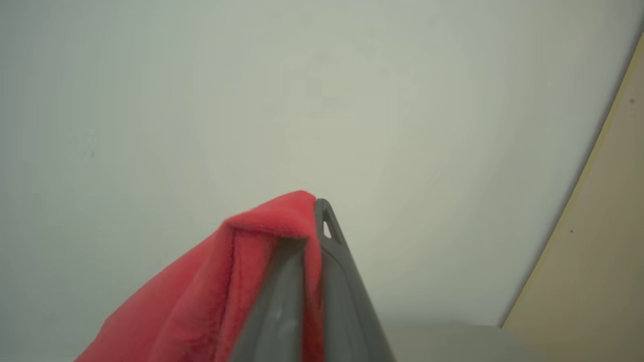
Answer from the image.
What's the distance to the spot at (87,138) from the camera position?
A: 171 millimetres B: 673 millimetres C: 270 millimetres D: 426 millimetres

D: 426 millimetres

Does the spot at (453,59) sit beyond the 300 millimetres mark from the camera?
A: No B: Yes

B: Yes

Compute the depth of the spot at (69,33) in camera coordinates.
A: 378 millimetres B: 700 millimetres C: 2394 millimetres D: 1294 millimetres

A: 378 millimetres

For this image, determine the depth of the spot at (566,69).
A: 494 millimetres B: 344 millimetres

A: 494 millimetres

please estimate depth for the spot at (424,42)
A: 884 millimetres B: 447 millimetres

B: 447 millimetres

How far is the spot at (566,69) located from the spot at (69,33)?
A: 969 millimetres B: 609 millimetres C: 1542 millimetres D: 383 millimetres

A: 969 millimetres

